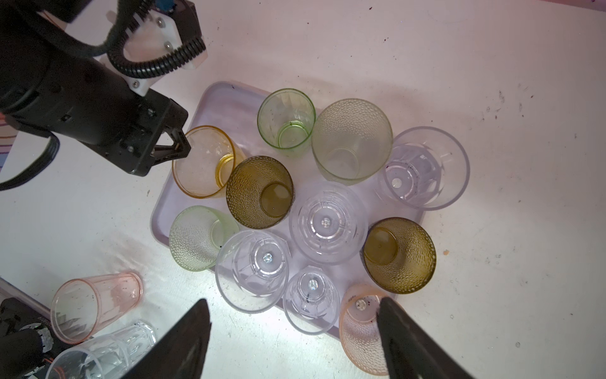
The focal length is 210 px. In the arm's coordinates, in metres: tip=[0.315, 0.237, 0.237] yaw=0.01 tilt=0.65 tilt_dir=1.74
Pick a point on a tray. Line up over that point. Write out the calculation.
Tray: at (230, 101)
Where the gripper would land: (312, 255)
Error right in the image ≈ -0.138 m
Error up in the image ≈ 0.236 m
Image right, in the arm's axes = (cos(yaw), sin(yaw)) = (cos(0.01), sin(0.01)) = (1.000, 0.010)
Image up, in the arm's axes = (-sin(yaw), cos(yaw)) = (-0.010, 1.000)
Move = error right × image right + error up × image up = -0.138 × (1.000, 0.010) + 0.236 × (-0.010, 1.000) = (-0.140, 0.235) m
Target = tip + move = (0.315, 0.237) + (-0.140, 0.235) = (0.175, 0.472) m
Distance to move = √((-0.140)² + 0.235²) = 0.274 m
Lined up to begin with (within 0.02 m)? 0.274 ≥ 0.02, so no
